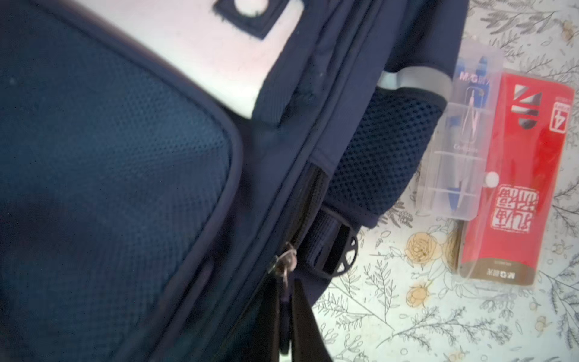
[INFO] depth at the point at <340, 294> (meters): 0.170
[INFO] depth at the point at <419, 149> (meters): 0.102
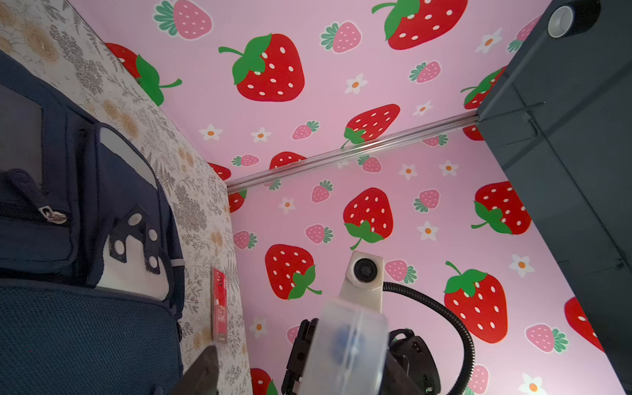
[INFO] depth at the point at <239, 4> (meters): 0.473
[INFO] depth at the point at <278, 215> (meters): 0.918
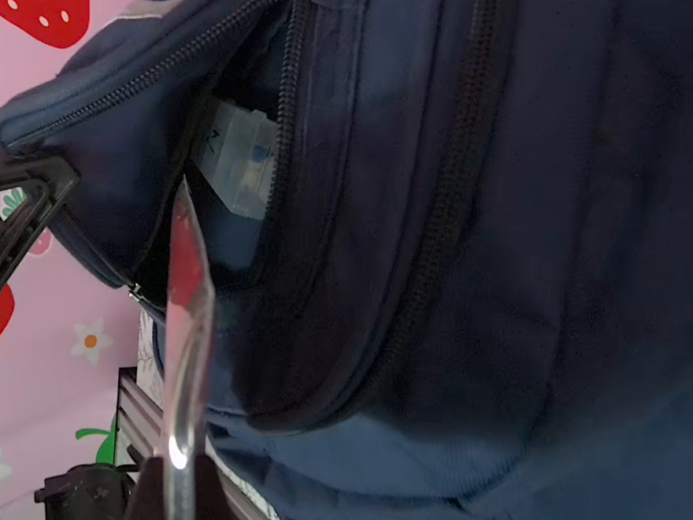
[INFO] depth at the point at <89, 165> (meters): 0.190
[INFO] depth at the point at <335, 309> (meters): 0.157
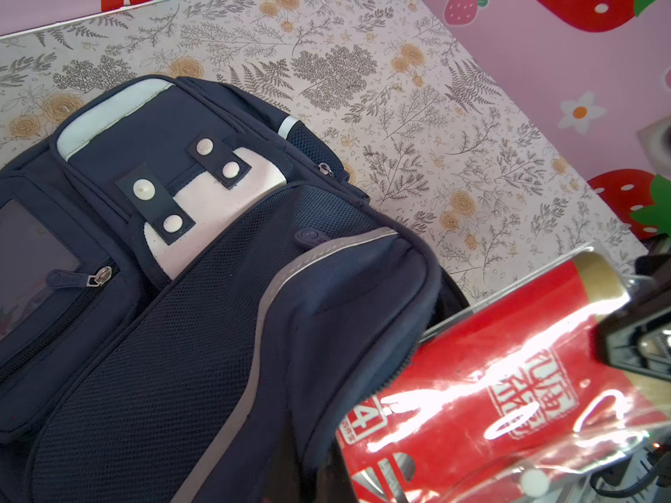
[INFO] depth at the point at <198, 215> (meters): 0.218
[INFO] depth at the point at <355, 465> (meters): 0.129
